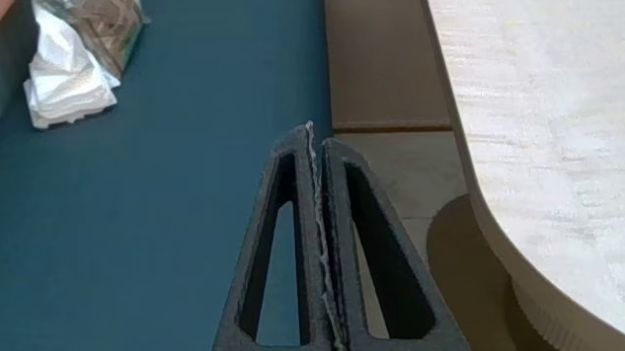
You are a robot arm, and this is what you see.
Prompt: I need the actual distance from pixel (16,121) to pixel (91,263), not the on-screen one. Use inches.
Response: About 15.0 inches.

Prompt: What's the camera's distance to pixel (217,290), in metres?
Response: Looks like 0.737 metres.

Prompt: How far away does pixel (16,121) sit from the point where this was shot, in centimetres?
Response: Roughly 101.9 centimetres.

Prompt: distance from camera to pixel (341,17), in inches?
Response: It's roughly 62.8 inches from the lens.

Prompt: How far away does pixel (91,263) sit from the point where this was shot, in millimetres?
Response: Roughly 778 millimetres from the viewpoint.

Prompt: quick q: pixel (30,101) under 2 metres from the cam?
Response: yes

